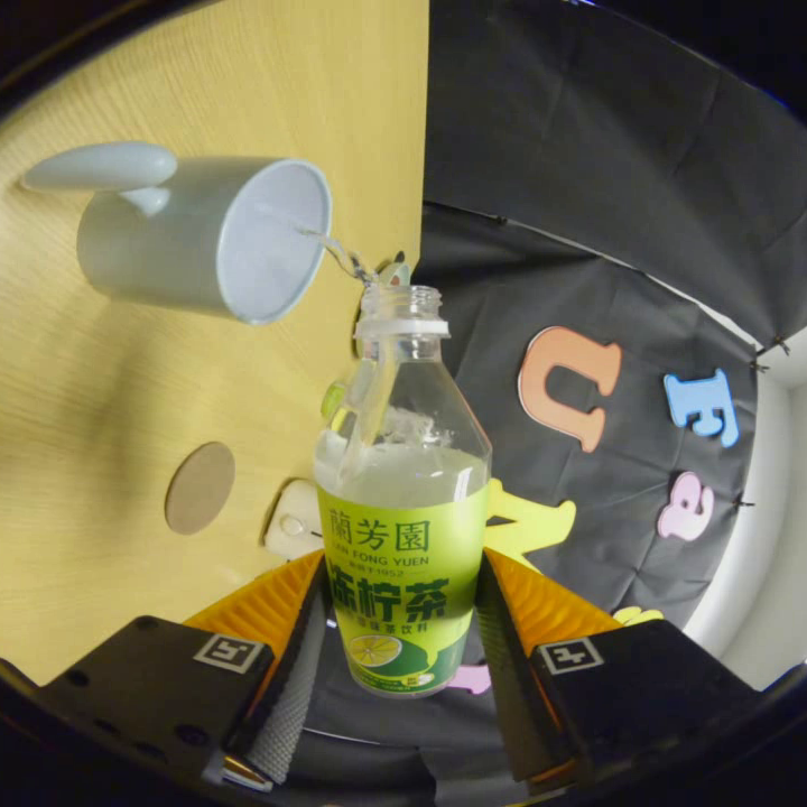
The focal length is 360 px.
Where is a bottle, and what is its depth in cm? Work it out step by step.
Pixel: (405, 450)
Endpoints: (319, 491), (487, 491)
Apparent span = 487 - 319 = 168 px
Physical span ≈ 5.5 cm
Distance = focal length × physical span / apparent span = 360 × 5.5 / 168 = 11.8 cm
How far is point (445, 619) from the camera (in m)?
0.117
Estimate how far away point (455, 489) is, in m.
0.109
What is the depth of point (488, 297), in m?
0.829
